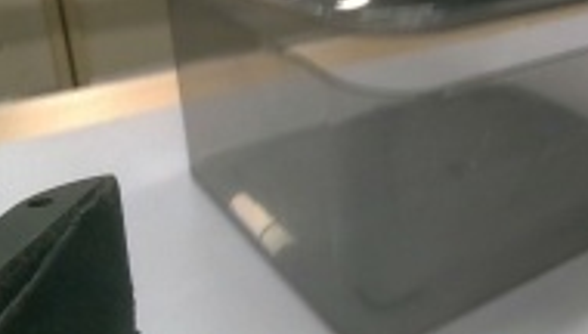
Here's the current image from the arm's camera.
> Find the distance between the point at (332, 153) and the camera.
Approximately 20.2 centimetres.
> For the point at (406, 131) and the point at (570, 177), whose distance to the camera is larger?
I'd go with the point at (570, 177).
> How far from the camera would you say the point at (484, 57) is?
Maybe 19.7 centimetres.
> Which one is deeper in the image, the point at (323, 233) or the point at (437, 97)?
The point at (323, 233), I'd say.
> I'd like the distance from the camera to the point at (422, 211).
About 20.6 centimetres from the camera.
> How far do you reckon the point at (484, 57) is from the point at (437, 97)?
Just about 2.4 centimetres.
